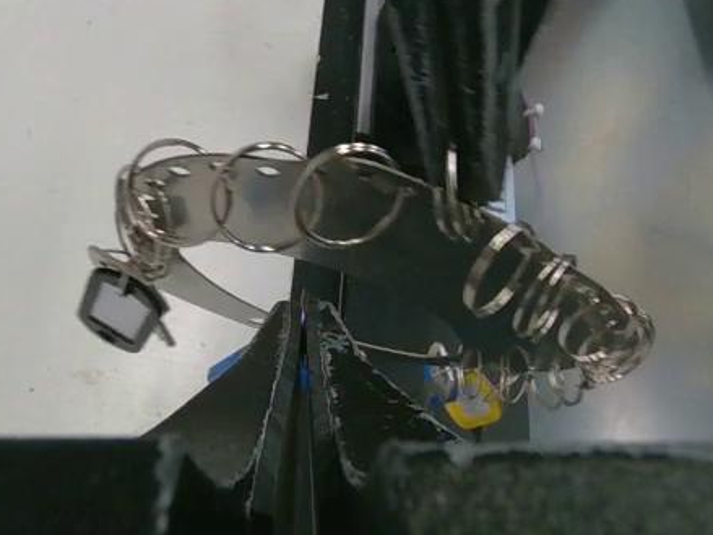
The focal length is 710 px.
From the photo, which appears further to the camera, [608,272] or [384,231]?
[608,272]

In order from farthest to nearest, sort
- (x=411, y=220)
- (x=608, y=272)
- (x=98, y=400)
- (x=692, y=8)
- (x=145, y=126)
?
(x=692, y=8) > (x=608, y=272) > (x=145, y=126) > (x=98, y=400) > (x=411, y=220)

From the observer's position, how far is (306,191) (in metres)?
0.143

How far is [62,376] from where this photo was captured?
41.6 centimetres

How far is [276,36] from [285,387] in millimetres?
513

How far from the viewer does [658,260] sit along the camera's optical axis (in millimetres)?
564

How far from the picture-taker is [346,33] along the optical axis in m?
0.584

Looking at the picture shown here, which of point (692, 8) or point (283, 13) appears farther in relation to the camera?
point (692, 8)

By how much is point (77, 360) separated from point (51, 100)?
198 millimetres

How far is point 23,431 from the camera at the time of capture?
0.398 metres

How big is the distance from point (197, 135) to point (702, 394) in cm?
40.9

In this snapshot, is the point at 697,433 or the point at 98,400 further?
the point at 697,433

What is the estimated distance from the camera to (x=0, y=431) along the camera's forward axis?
0.395m

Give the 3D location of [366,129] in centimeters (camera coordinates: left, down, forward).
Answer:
(-0.7, -10.7, 54.1)

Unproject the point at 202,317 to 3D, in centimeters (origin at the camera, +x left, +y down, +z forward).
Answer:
(10.0, 3.2, 45.1)

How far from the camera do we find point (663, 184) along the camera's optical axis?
0.600m

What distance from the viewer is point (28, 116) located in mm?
483

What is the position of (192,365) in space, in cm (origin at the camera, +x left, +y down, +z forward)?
(10.3, 6.0, 43.8)

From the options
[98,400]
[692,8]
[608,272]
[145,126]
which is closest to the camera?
[98,400]

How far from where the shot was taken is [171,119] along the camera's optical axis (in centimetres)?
50.9

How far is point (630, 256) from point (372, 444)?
0.527 meters

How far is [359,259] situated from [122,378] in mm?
314

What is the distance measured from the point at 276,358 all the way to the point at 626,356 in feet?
0.368
